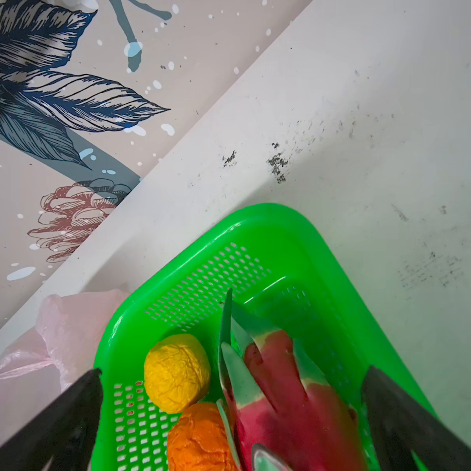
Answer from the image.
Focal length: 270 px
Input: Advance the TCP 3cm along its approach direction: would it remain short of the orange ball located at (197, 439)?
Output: yes
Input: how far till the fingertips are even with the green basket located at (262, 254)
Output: 16.8cm
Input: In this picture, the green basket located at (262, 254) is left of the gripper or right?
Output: right
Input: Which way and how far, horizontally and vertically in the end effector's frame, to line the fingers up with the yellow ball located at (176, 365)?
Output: 5.5cm left, then 14.4cm down
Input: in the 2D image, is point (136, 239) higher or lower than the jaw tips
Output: higher
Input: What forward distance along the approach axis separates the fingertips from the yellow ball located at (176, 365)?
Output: 11.9cm
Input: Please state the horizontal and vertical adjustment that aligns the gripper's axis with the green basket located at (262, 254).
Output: 3.2cm right, then 5.2cm down
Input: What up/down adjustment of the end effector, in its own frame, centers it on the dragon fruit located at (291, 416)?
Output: 9.1cm down
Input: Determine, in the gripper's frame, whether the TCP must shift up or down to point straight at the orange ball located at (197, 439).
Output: down
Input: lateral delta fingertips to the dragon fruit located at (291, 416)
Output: 3.9cm right
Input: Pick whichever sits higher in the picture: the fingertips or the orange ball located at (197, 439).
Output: the fingertips
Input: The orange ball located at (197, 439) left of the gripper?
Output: yes
